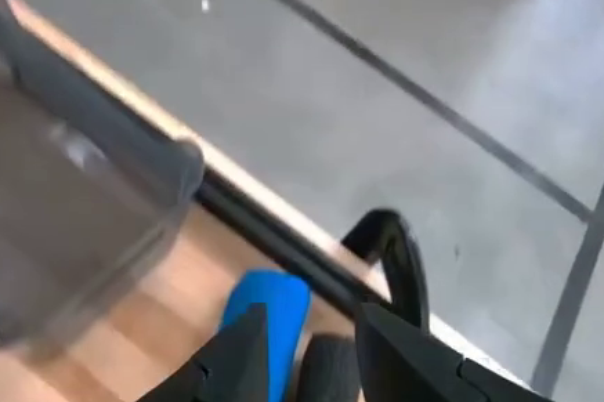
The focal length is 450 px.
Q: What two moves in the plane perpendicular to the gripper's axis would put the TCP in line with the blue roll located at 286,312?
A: 5 mm to the left, 71 mm down.
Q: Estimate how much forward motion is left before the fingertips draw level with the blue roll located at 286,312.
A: 130 mm.
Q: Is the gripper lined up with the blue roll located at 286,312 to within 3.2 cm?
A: No.
